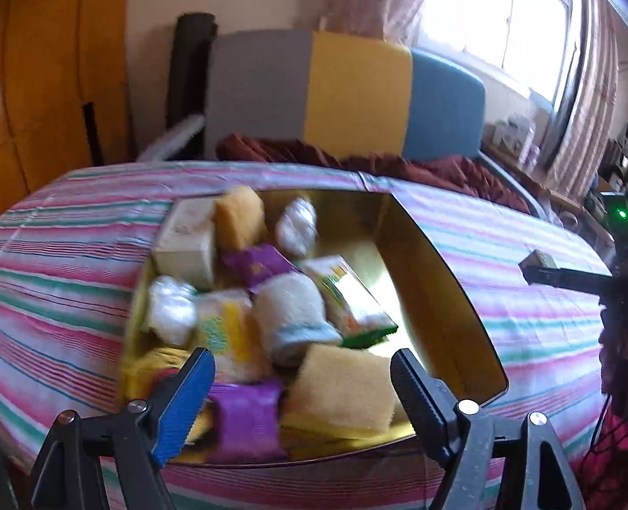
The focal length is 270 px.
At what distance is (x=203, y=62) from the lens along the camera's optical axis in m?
0.80

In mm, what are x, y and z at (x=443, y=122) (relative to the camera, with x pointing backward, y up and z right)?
(-904, 534, 517)

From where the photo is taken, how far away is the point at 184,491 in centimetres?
11.6

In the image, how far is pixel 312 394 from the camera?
0.478 ft

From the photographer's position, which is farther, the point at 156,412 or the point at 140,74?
the point at 140,74

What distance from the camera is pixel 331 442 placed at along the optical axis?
146 millimetres

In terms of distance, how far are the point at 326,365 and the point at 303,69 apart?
975mm

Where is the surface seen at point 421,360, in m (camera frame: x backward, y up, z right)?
(-0.222, -0.095, 0.100)

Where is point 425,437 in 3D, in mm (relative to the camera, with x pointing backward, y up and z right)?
(-67, -57, 36)

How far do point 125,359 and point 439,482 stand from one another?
24.7 centimetres

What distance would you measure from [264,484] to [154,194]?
16.89 inches

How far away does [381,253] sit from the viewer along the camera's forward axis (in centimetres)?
33.0

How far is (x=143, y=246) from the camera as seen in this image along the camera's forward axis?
0.29m

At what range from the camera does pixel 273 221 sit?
0.34 metres

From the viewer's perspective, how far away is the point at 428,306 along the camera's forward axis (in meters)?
0.27

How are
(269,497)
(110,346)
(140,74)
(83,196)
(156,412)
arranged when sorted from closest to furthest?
(156,412) < (269,497) < (110,346) < (83,196) < (140,74)

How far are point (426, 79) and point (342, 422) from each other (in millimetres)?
1123

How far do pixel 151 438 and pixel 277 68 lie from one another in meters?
1.04

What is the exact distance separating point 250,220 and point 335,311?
13.2cm

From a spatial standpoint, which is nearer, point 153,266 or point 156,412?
point 156,412

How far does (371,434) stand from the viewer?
13.4cm

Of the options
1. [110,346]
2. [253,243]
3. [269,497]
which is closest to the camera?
[269,497]

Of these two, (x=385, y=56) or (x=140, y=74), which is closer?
(x=385, y=56)
